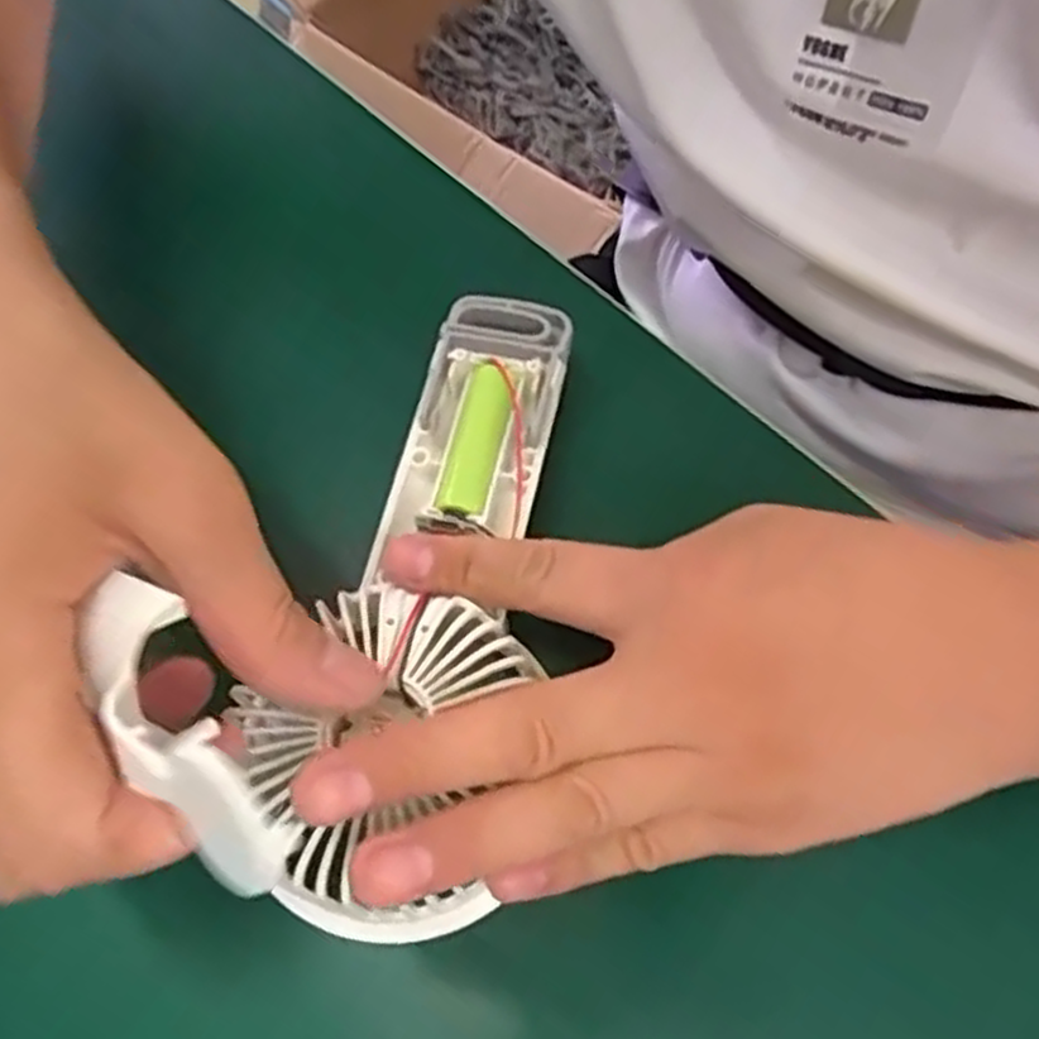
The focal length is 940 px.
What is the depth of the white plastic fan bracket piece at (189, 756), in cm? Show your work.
Edges: (100, 583), (253, 898)
Actual size ≈ 5.7 cm
Apparent size = √((253 − 100)² + (898 − 583)²) = 350 px
Depth = focal length × actual size / apparent size = 940 × 5.7 / 350 = 15.3 cm
